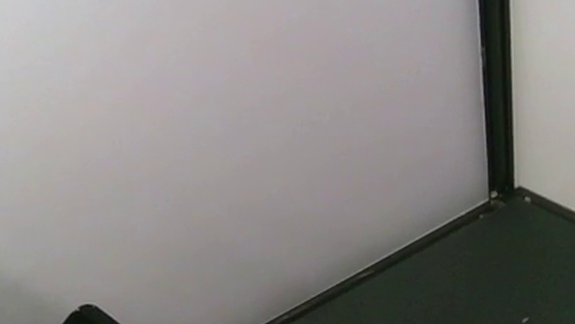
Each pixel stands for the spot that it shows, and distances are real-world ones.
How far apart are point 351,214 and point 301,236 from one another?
0.082 meters

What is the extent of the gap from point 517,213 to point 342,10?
1.308ft

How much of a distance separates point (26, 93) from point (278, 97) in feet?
0.949

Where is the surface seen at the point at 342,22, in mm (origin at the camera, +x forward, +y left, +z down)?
(777, -66, -168)

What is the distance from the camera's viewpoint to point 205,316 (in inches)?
32.13

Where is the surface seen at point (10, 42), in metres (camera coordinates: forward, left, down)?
(0.600, 0.267, -0.115)

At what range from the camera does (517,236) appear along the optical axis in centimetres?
86.6

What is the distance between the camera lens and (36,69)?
620 millimetres

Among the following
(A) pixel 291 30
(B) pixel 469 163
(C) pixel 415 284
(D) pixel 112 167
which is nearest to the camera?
(D) pixel 112 167

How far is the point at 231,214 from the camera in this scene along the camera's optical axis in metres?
0.786

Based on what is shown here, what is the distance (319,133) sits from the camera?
0.812m

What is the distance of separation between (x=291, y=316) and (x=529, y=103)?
1.469 ft

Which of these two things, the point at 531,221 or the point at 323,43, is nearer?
the point at 323,43

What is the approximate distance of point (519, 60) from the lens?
2.896ft

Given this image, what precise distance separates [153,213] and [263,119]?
0.176 meters

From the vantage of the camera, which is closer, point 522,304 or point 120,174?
point 120,174

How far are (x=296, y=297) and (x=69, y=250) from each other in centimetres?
33.8

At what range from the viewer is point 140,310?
0.765 meters

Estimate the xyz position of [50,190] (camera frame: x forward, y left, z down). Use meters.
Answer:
(0.665, 0.258, 0.031)

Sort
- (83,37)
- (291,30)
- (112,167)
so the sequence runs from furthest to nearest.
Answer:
(291,30)
(112,167)
(83,37)

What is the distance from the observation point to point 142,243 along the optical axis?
2.420 feet

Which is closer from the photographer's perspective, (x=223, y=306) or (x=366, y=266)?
(x=223, y=306)

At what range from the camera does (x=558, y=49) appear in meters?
0.813
